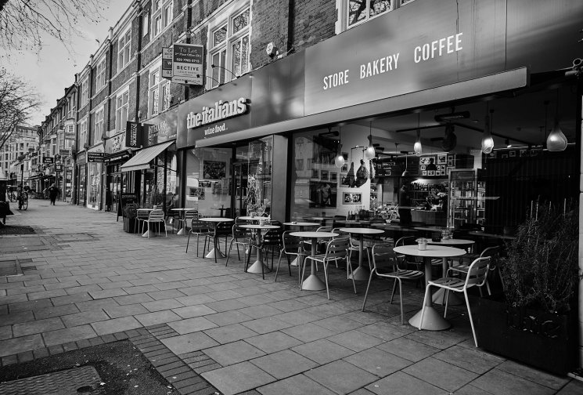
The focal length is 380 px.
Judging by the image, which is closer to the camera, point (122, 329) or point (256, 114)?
point (122, 329)

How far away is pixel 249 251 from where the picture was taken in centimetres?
708

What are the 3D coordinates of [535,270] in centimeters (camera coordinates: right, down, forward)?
(217, 65, 342)

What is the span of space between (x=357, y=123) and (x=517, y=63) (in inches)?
152

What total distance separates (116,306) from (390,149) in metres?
9.70

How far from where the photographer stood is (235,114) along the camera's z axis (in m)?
10.9

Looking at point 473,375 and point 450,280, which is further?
point 450,280

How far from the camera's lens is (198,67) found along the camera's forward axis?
43.3 feet

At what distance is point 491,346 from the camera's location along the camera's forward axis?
3656 millimetres

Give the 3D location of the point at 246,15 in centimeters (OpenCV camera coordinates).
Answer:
(-137, -551, 1162)

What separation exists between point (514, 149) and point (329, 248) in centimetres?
867

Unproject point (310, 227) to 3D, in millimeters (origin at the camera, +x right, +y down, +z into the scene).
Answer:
(437, 701, 8930)

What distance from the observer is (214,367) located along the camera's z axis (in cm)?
325

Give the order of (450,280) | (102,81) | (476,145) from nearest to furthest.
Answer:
(450,280), (476,145), (102,81)

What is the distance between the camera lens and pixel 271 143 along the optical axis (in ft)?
31.8

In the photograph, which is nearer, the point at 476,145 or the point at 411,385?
the point at 411,385

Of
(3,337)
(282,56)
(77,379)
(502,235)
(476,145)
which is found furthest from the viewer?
(476,145)

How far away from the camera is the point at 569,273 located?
334cm

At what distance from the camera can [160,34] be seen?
16.7 m

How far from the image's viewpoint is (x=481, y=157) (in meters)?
11.7

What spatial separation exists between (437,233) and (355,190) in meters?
3.44

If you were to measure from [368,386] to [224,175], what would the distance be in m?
11.4

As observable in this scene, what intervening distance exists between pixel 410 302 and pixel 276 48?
6960mm
